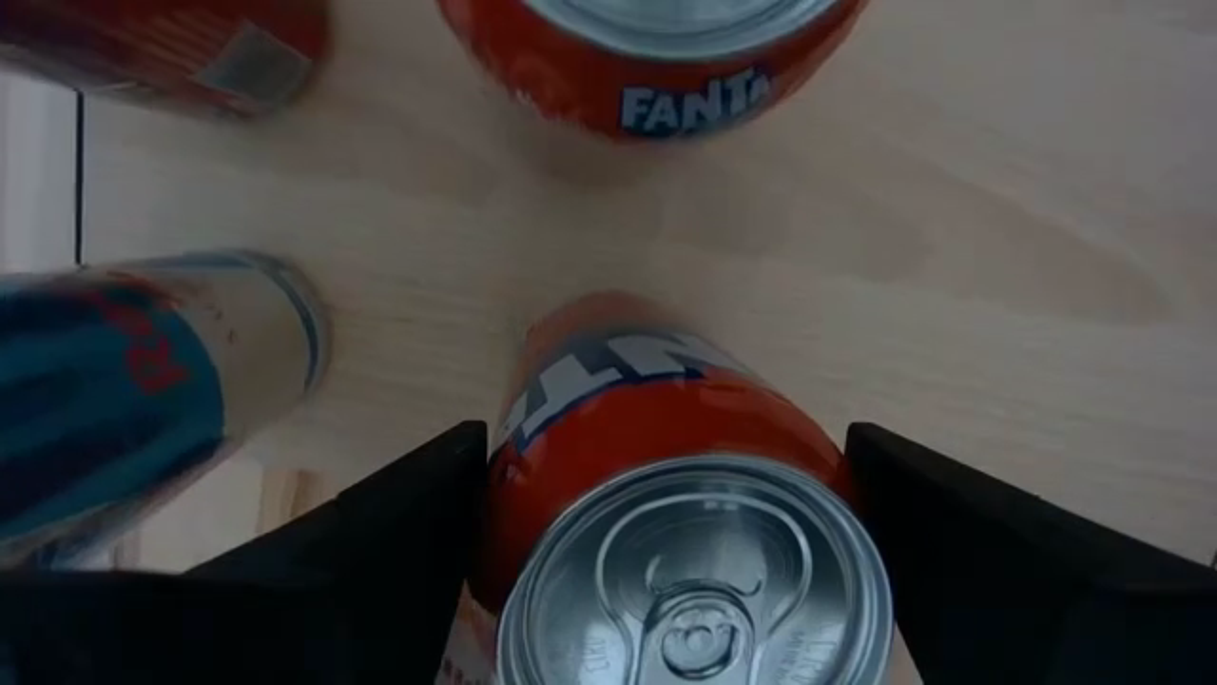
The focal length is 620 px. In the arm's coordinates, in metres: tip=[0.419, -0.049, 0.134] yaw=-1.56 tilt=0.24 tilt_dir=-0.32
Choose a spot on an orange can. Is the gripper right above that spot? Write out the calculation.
Orange can: pixel (666, 514)
Spot straight below the gripper: (669, 455)
Error right in the picture: about -0.006 m
Error up in the picture: about 0.001 m
Picture right, in the arm's axes = (cos(yaw), sin(yaw)) = (cos(-1.56), sin(-1.56)) = (0.011, -1.000)
Picture up, in the arm's axes = (-sin(yaw), cos(yaw)) = (1.000, 0.011)
Move = error right * picture right + error up * picture up = -0.006 * (0.011, -1.000) + 0.001 * (1.000, 0.011) = (0.001, 0.006) m
Goal = tip + move = (0.419, -0.049) + (0.001, 0.006) = (0.420, -0.043) m
Distance to move = sqrt(0.001^2 + 0.006^2) = 0.006 m
Lined up (within 0.02 m)? 0.006 < 0.02, so yes
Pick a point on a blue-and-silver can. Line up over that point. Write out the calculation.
Blue-and-silver can: pixel (134, 402)
Spot straight below the gripper: (669, 455)
Error right in the picture: about -0.094 m
Error up in the picture: about 0.010 m
Picture right, in the arm's axes = (cos(yaw), sin(yaw)) = (cos(-1.56), sin(-1.56)) = (0.011, -1.000)
Picture up, in the arm's axes = (-sin(yaw), cos(yaw)) = (1.000, 0.011)
Move = error right * picture right + error up * picture up = -0.094 * (0.011, -1.000) + 0.010 * (1.000, 0.011) = (0.009, 0.094) m
Goal = tip + move = (0.419, -0.049) + (0.009, 0.094) = (0.428, 0.045) m
Distance to move = sqrt(0.009^2 + 0.094^2) = 0.094 m
Lined up before the move (within 0.02 m)? 0.094 >= 0.02, so no
